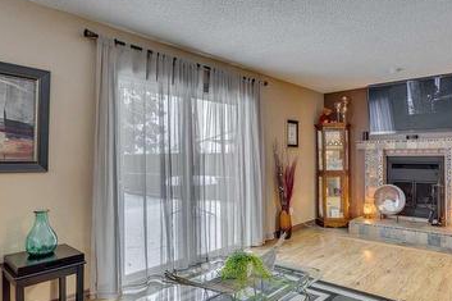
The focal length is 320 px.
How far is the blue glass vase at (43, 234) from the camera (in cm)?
214.8
